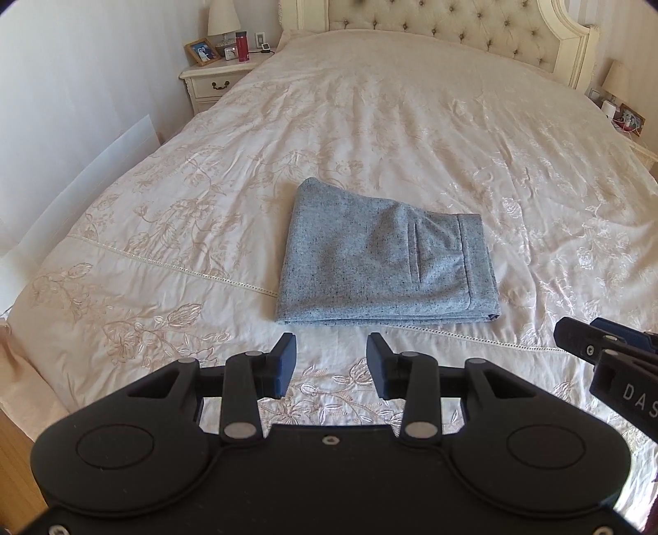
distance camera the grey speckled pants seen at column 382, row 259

0.424 metres

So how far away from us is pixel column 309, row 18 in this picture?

1.352 metres

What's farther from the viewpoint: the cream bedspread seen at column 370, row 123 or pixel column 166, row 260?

the cream bedspread seen at column 370, row 123

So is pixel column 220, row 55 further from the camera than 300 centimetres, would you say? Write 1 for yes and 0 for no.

0

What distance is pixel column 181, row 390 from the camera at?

0.074 metres

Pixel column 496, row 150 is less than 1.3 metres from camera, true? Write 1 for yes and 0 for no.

1

